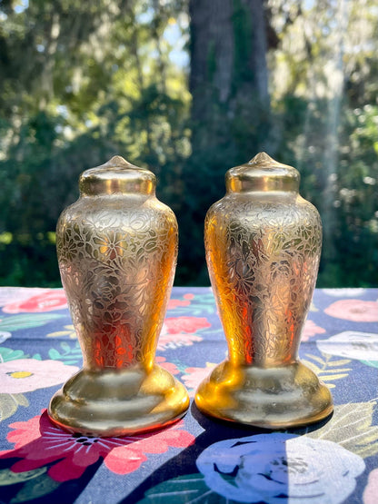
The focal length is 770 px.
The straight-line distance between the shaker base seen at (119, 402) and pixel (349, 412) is 84 mm.
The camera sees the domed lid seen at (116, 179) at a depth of 278 mm.
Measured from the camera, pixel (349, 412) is 284 mm away.
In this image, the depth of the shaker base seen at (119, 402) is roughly 277 mm.
